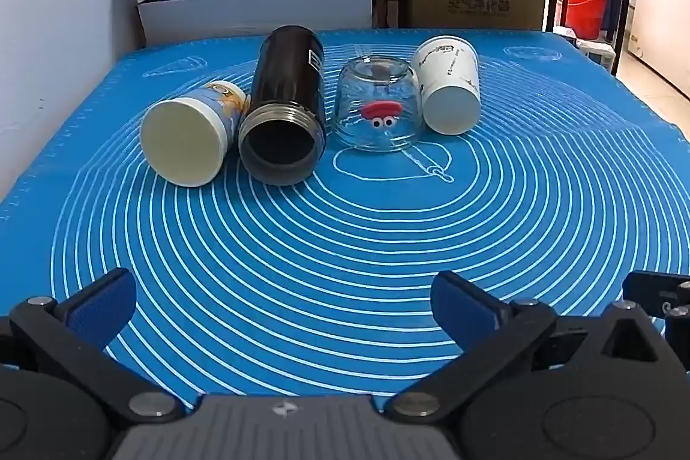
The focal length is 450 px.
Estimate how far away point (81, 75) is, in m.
0.519
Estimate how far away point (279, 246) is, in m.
0.280
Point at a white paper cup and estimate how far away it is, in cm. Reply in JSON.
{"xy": [446, 60], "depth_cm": 36.7}
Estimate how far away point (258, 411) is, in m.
0.060
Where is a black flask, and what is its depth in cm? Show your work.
Pixel: (282, 125)
Edges: (251, 99), (324, 111)
Apparent span = sqrt((324 - 251)^2 + (111 - 99)^2) = 74 px
True span ≈ 5.5 cm
Depth = focal length * true span / apparent span = 450 * 5.5 / 74 = 33.4 cm
